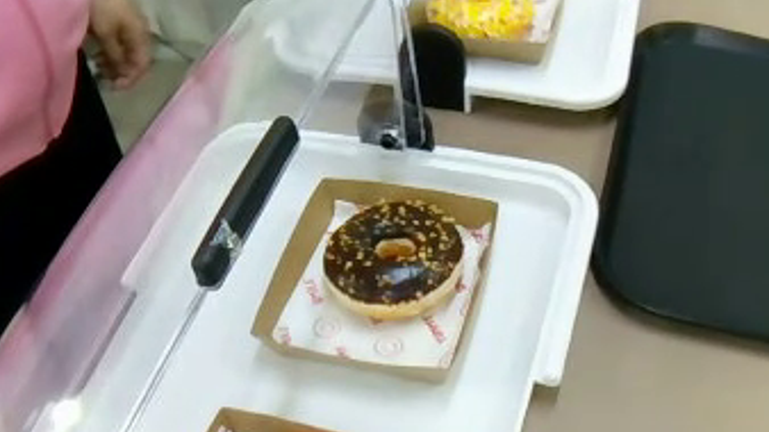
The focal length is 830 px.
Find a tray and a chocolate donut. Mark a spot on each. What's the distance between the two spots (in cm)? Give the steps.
Tray: at (765, 192), depth ≈ 56.8 cm
Chocolate donut: at (397, 258), depth ≈ 54.1 cm
Offset across the image ≈ 29.7 cm
Depth offset = 56.8 - 54.1 = 2.7 cm
Distance = √(offset across the image² + depth offset²) = √(29.7² + 2.7²) = 29.8 cm
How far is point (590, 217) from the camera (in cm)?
54.9
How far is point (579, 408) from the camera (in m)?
0.489
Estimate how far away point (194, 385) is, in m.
0.538
